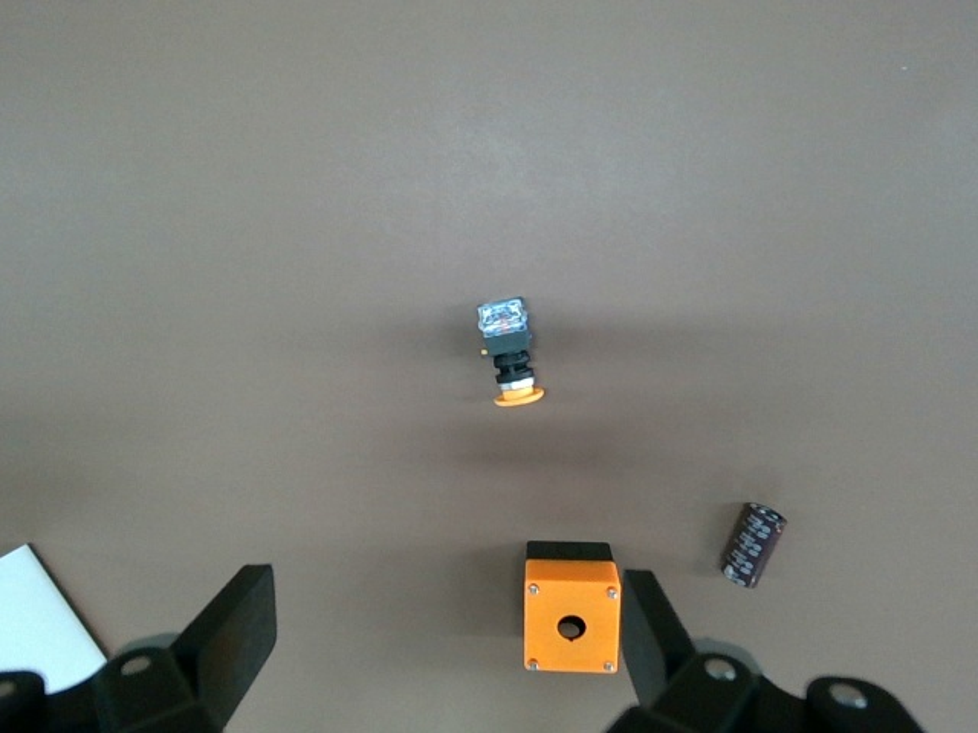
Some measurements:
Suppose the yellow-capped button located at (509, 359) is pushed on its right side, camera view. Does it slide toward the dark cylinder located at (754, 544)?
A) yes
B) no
B) no

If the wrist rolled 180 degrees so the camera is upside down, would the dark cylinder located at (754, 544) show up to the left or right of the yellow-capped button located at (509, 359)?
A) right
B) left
B) left

